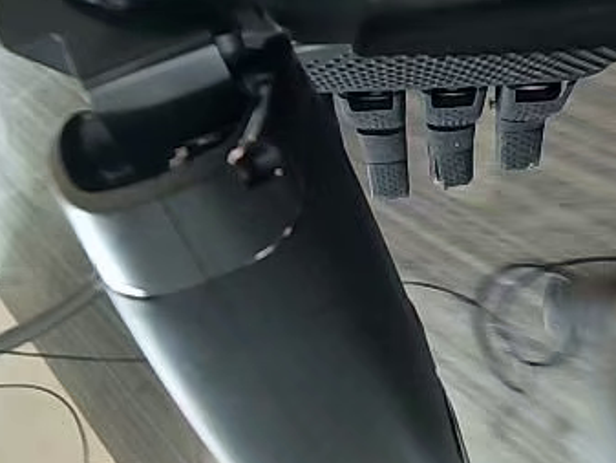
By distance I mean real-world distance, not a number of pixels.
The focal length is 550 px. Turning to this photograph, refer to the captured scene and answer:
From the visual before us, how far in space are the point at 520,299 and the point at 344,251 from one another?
23.09 inches

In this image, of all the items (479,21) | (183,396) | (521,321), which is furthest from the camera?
(521,321)

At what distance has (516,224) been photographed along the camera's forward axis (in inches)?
23.43

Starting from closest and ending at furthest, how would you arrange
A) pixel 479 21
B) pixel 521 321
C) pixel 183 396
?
pixel 479 21 < pixel 183 396 < pixel 521 321

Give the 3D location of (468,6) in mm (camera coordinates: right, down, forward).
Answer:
(16, -23, 54)

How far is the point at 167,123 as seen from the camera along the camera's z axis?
0.068 metres

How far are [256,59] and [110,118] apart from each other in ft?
0.060

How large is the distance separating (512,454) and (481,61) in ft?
2.227

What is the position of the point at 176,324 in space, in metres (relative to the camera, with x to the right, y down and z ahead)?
(-0.017, 0.012, 0.075)

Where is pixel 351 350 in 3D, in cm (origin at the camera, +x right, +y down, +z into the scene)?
(0.7, 1.8, 8.2)

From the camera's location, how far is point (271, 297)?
2.89 inches

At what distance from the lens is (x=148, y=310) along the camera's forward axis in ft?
0.244

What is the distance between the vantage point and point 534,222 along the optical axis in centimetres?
58.1

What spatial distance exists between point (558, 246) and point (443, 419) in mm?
526

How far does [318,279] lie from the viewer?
0.246ft

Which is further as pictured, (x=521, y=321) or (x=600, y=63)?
(x=521, y=321)

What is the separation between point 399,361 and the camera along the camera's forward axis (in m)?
0.090

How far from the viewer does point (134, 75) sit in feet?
0.206

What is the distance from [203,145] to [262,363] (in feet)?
0.102

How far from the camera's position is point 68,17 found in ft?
0.206

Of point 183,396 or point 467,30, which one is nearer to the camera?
point 467,30

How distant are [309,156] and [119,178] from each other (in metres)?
0.023
